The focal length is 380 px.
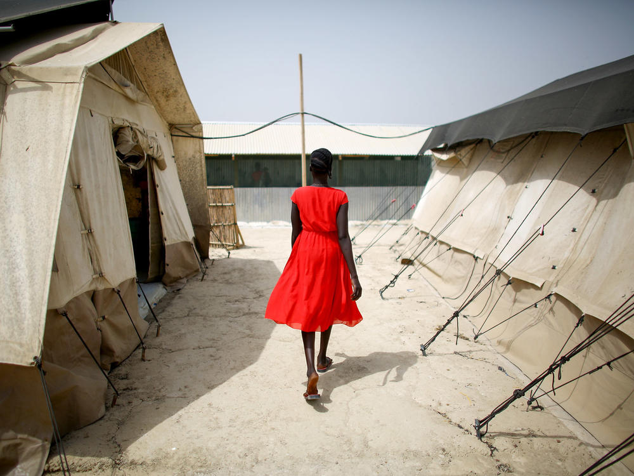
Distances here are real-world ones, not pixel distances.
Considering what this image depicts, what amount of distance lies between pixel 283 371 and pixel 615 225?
317cm

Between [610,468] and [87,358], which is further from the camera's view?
[87,358]

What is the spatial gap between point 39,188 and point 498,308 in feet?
14.8

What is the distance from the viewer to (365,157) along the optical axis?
51.0ft

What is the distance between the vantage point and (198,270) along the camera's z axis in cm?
701

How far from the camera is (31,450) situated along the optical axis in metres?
2.31

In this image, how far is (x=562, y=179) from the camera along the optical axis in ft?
13.7

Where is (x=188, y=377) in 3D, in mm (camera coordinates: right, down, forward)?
(-1142, 1243, 3377)

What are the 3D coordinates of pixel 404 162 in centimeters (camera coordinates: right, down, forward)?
(365, -317, 1590)

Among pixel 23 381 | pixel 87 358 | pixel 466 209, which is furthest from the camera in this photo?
pixel 466 209

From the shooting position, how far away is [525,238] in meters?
4.37

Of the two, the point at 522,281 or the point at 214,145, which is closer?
the point at 522,281

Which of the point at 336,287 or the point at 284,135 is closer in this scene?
the point at 336,287

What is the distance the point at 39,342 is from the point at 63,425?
77 cm

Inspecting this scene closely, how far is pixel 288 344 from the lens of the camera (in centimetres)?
411

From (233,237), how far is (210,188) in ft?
4.53

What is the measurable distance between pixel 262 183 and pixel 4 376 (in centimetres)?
1306

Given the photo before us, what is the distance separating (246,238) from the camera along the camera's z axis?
1176cm

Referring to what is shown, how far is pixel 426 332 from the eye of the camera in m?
4.48

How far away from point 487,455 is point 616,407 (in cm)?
102

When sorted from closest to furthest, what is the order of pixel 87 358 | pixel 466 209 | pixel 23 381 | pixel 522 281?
pixel 23 381 → pixel 87 358 → pixel 522 281 → pixel 466 209

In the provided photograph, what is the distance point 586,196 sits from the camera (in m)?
3.75

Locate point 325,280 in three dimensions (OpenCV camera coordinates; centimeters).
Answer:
(7, 34, 298)
